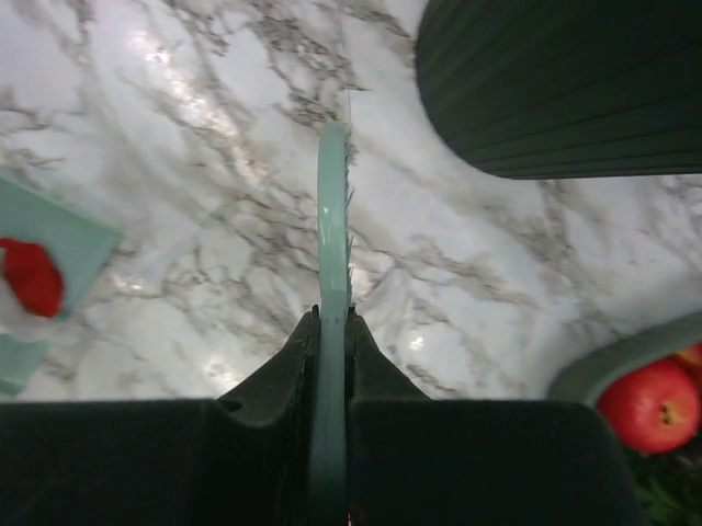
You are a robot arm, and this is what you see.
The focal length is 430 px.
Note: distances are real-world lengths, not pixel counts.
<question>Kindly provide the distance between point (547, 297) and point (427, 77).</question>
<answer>8.4 inches</answer>
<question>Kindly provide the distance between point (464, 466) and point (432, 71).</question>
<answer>12.1 inches</answer>
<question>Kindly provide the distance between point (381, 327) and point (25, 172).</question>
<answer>11.0 inches</answer>
